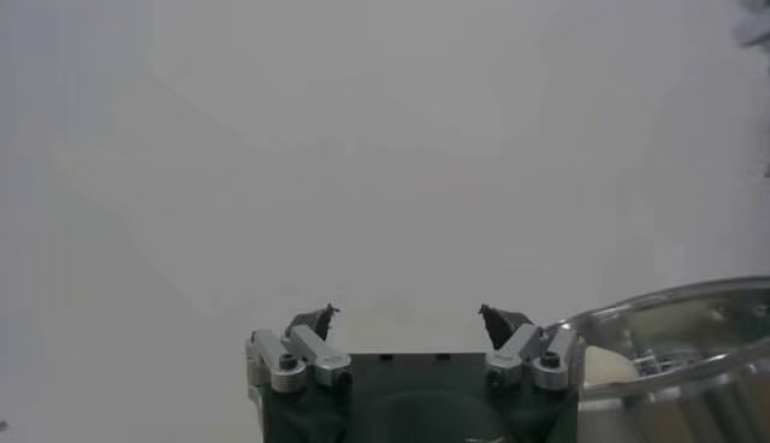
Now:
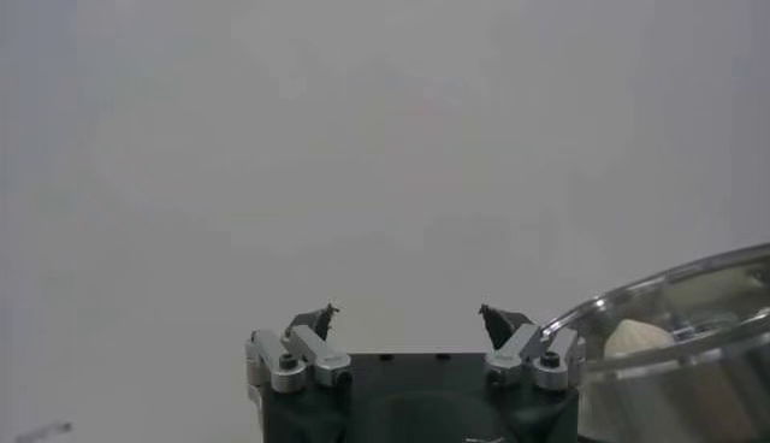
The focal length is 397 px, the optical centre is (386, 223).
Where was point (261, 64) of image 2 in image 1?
[242, 58]
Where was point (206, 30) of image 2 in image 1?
[187, 18]
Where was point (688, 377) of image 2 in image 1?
[646, 414]
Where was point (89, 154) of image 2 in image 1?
[49, 136]
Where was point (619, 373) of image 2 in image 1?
[578, 405]
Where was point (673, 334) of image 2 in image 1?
[635, 362]
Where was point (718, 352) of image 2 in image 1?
[677, 390]
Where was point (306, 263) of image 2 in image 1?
[274, 266]
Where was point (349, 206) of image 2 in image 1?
[323, 210]
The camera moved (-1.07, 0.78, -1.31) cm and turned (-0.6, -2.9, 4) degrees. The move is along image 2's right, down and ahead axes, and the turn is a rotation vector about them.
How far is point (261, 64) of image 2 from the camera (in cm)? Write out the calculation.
Match in image 1: (242, 58)
Lens distortion: small
With the camera's turn undone = (242, 58) rotated by (0.6, 2.9, -4) degrees = (253, 66)
Disparity in x = 253 − 261 = -8 px, too small to triangulate
Depth by eye ≈ 69.1 cm
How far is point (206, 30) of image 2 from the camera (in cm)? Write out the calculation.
Match in image 1: (187, 18)
Lens distortion: small
With the camera's turn undone = (187, 18) rotated by (0.6, 2.9, -4) degrees = (197, 31)
Disparity in x = 197 − 206 = -9 px, too small to triangulate
Depth by eye ≈ 68.6 cm
